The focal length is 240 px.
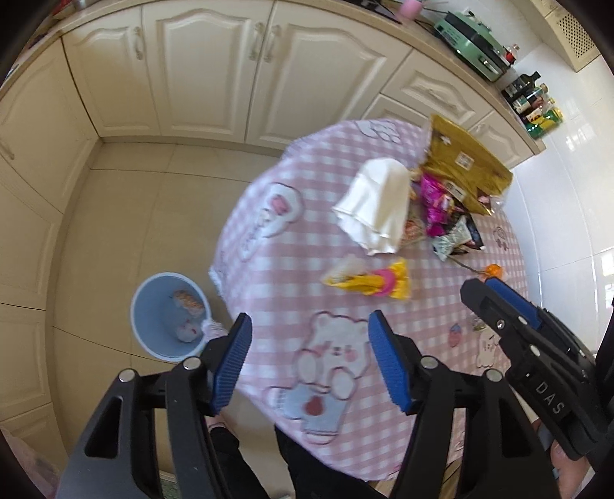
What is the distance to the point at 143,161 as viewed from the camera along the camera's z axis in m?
0.846

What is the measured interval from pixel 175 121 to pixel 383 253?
3.265ft

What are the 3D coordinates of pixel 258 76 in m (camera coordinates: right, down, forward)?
(-0.165, -0.588, 0.593)

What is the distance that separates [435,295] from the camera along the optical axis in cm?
26.2

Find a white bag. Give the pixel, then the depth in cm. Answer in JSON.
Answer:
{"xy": [378, 207], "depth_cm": 20.5}

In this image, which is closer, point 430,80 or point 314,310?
point 314,310

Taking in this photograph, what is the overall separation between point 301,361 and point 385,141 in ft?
0.991

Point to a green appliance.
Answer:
(475, 49)

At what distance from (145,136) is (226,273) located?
102.1 cm

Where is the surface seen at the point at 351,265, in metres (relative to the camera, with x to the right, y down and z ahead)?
(0.043, 0.009, 0.234)

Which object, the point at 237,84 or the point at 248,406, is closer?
the point at 237,84

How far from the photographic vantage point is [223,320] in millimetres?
814

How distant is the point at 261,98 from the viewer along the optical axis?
688 mm

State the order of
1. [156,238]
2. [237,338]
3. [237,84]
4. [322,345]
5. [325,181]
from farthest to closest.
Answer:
[156,238] → [237,84] → [325,181] → [322,345] → [237,338]

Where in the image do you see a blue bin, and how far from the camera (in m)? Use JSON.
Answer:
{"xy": [153, 330], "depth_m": 0.608}

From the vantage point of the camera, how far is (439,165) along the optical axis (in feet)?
0.838

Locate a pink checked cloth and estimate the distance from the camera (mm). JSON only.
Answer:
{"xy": [291, 237], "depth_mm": 221}

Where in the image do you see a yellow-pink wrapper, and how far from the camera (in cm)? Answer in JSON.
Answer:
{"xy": [370, 284], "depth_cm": 20.1}

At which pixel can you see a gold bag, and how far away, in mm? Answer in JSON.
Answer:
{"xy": [464, 161], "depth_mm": 235}

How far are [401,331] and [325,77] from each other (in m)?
0.750

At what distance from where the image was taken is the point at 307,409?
0.185 metres

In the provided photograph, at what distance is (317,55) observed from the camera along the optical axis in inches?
20.18

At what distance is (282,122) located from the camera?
2.663 ft
